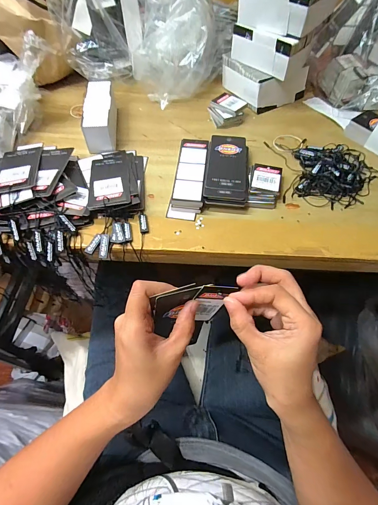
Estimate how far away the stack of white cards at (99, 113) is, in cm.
42.4
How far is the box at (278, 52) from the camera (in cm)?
46.2
